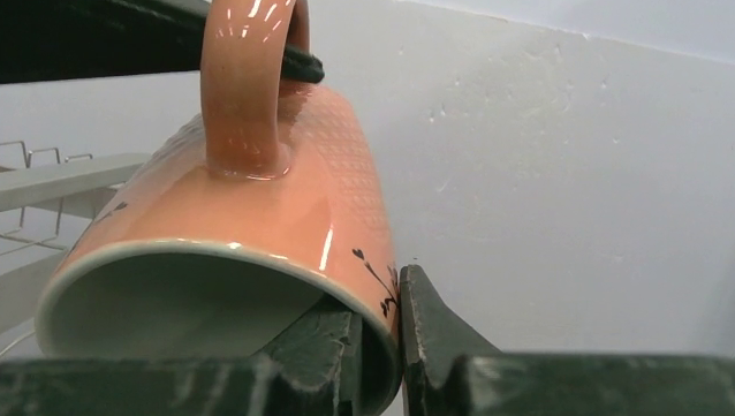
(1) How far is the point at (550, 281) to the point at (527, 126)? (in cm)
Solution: 19.7
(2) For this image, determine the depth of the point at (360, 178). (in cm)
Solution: 13.3
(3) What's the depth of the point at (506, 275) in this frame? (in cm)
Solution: 61.6
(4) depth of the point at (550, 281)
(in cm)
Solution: 61.4
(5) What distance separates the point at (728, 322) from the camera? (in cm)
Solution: 61.2
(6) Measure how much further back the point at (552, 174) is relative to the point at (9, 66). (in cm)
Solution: 49.6
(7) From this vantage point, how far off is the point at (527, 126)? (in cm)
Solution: 57.8
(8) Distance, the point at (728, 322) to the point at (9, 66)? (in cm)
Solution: 76.3
